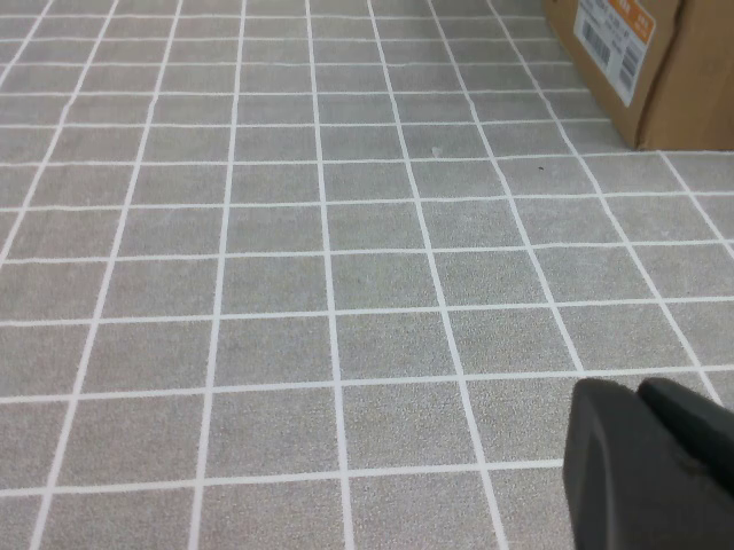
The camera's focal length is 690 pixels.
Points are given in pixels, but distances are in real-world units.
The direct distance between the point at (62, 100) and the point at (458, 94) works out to 24.3 cm.
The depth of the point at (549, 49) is 49.9 cm.
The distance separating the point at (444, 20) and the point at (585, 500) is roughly 50.9 cm.
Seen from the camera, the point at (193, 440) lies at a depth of 25.0 cm.
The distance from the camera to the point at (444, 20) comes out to 53.2 cm.
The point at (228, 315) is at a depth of 29.5 cm.
